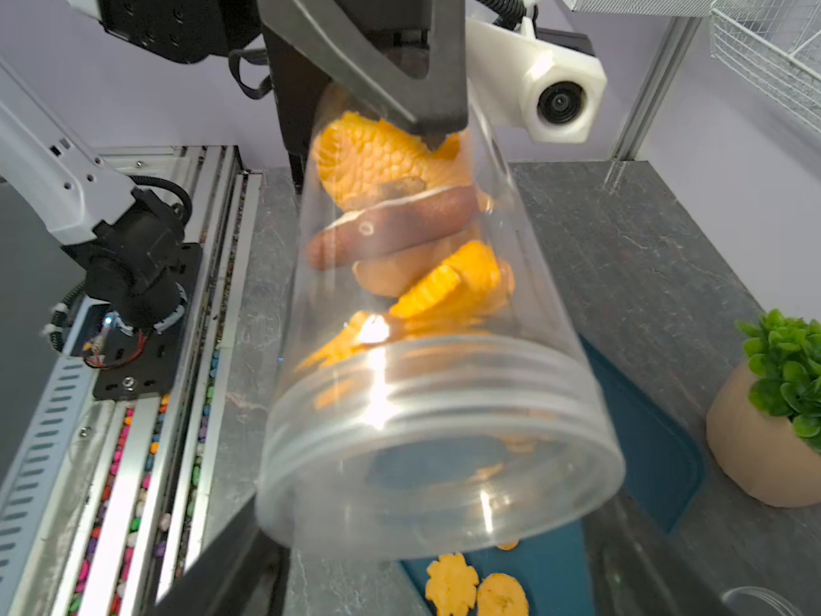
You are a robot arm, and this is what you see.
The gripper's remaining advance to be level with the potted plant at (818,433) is 7 in.
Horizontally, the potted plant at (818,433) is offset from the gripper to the right.
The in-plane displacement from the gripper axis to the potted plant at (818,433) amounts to 12 in to the right and 7 in down.
